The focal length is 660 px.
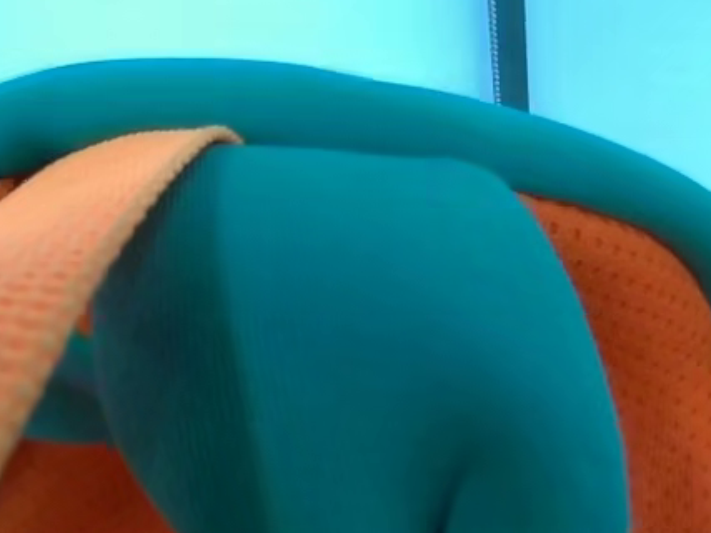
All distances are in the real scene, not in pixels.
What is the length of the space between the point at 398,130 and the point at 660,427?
0.171 feet

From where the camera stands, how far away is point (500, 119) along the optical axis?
8.3 centimetres

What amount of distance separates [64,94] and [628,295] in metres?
0.076

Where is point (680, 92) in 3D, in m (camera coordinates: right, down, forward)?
(0.304, -0.163, 0.639)

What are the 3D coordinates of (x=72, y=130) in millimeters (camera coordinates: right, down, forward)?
(-34, -16, 78)

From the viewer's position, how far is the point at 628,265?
0.283ft

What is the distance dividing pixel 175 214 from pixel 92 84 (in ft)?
0.102

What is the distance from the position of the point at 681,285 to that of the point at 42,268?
7.7cm

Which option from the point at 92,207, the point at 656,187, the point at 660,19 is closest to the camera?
the point at 92,207

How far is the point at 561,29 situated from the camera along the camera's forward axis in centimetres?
66.0

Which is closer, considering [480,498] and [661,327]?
[480,498]

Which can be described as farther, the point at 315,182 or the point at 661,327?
the point at 661,327

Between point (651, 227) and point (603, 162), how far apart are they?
0.011m

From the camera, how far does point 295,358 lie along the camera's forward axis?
0.184ft

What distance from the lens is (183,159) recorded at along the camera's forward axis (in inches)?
2.42

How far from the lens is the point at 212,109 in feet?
0.248

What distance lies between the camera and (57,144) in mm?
78

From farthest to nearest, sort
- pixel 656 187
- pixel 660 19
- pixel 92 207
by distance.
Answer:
pixel 660 19
pixel 656 187
pixel 92 207

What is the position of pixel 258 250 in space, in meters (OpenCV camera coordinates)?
(-0.009, -0.001, 0.057)

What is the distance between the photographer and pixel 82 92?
0.258ft

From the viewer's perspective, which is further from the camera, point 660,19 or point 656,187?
point 660,19

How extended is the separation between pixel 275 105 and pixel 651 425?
2.52 inches

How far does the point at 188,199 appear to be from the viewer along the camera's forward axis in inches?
2.36
